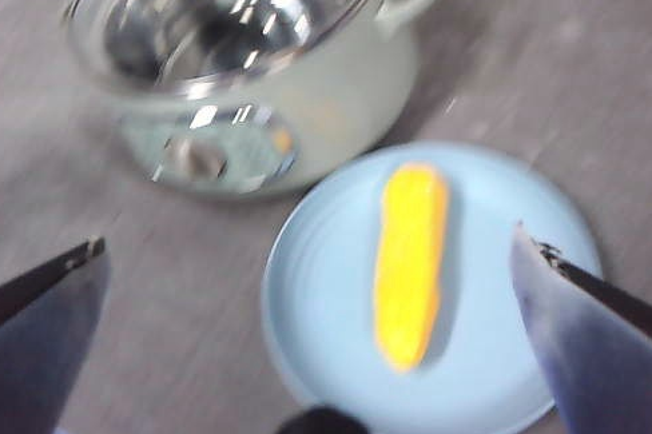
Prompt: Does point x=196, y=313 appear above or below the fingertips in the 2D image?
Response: below

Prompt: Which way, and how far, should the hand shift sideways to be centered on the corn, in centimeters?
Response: 5.7 right

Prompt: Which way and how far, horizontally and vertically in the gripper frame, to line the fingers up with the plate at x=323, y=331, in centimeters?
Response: 0.7 right; 17.9 down

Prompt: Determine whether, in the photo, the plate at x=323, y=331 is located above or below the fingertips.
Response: below

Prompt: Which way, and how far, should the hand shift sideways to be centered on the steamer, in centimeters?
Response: 2.1 left

